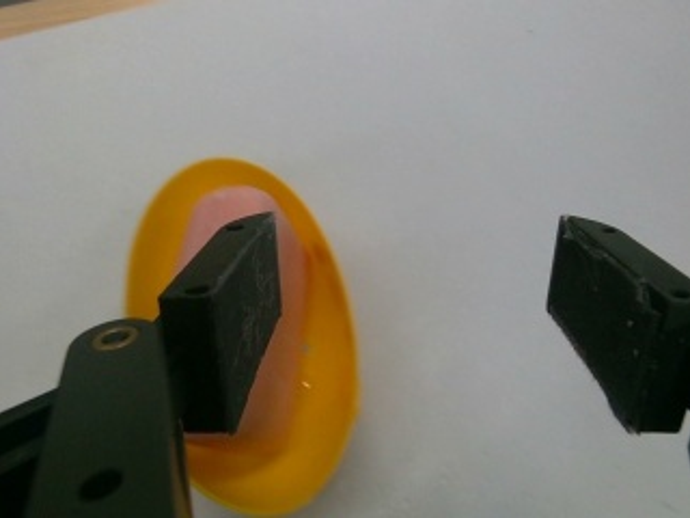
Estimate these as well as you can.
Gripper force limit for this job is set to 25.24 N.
Could you figure out which of the surface at (x=268, y=473) and the yellow dish seen at (x=333, y=324) is farther away? Answer: yellow dish seen at (x=333, y=324)
I'm wondering how far the surface at (x=106, y=333) is from the yellow dish seen at (x=333, y=324). In inches, please. Number only. Answer: 4.1
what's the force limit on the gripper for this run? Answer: The gripper force limit is 25.24 N.
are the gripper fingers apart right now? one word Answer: Yes
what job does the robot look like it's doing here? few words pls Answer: Picking up or placing a pink object
Estimate how far from the lens the surface at (x=406, y=413) is. In inches, please. Number only. Answer: 7.8
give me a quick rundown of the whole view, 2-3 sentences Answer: A yellow oval dish sits on a plain white surface with a pink, rounded, elongated object in it. Two black gripper fingers are open in the foreground, the left one partly covering the dish and the right one over bare surface. A bit of wood-coloured edge shows at the top left.
